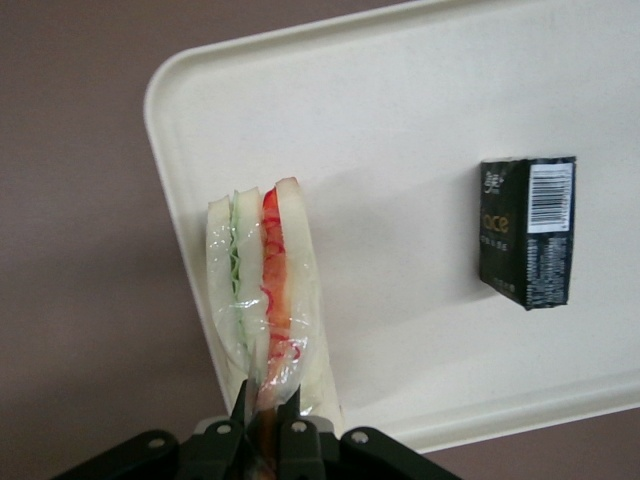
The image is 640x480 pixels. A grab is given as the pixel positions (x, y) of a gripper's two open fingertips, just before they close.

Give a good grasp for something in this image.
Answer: [[503, 303], [522, 144]]

